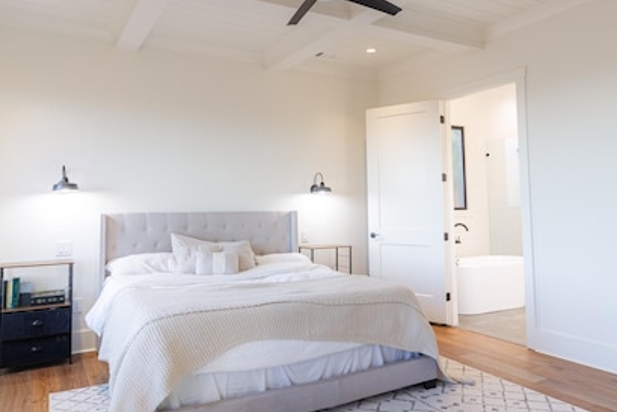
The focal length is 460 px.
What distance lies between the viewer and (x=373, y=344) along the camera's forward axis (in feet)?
10.1

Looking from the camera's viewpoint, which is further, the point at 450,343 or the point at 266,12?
the point at 450,343

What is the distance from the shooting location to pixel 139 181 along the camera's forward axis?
439cm

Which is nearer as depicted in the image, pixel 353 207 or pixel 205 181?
pixel 205 181

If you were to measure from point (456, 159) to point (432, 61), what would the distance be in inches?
79.4

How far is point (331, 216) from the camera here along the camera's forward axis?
559 centimetres

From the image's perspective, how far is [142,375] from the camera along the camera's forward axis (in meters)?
2.35

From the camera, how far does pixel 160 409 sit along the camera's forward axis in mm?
2425

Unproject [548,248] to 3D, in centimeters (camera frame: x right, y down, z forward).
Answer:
(208, 35, 416)

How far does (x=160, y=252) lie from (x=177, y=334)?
1942 mm

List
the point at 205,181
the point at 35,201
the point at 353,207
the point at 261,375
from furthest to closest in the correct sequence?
the point at 353,207, the point at 205,181, the point at 35,201, the point at 261,375

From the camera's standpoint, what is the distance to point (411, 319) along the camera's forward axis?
323 cm

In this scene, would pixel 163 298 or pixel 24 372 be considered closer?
pixel 163 298

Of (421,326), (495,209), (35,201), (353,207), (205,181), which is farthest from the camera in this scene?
(495,209)

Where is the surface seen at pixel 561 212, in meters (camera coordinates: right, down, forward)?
(2.15, 0.04, 4.05)

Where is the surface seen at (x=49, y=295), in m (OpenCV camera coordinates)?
(-2.19, 0.74, 3.80)

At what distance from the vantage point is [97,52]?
164 inches

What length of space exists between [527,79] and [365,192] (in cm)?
228

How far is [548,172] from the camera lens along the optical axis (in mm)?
4125

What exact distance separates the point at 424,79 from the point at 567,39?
1.64 metres

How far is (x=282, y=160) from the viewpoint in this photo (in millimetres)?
5222

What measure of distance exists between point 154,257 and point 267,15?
2.35 m

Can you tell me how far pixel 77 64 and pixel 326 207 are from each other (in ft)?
10.2
